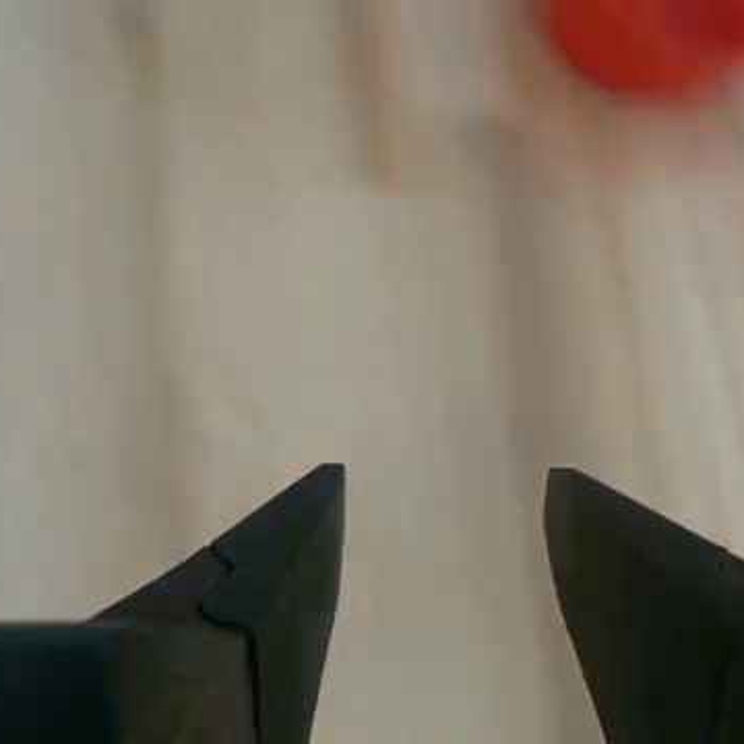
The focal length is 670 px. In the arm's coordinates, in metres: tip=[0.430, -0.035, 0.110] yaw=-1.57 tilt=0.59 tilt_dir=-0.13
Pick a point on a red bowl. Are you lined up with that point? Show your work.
Red bowl: at (656, 48)
Where the gripper would land: (397, 508)
Gap right in the picture ≈ 0.085 m
Gap up in the picture ≈ 0.155 m
Picture right, in the arm's axes = (cos(yaw), sin(yaw)) = (cos(-1.57), sin(-1.57)) = (0.001, -1.000)
Picture up, in the arm's axes = (-sin(yaw), cos(yaw)) = (1.000, 0.001)
Move = gap right × picture right + gap up × picture up = 0.085 × (0.001, -1.000) + 0.155 × (1.000, 0.001) = (0.155, -0.085) m
New position = tip + move = (0.430, -0.035) + (0.155, -0.085) = (0.585, -0.120) m
Length of the move = √(0.155² + (-0.085)²) = 0.177 m
Lined up (within 0.02 m)? 0.177 ≥ 0.02, so no
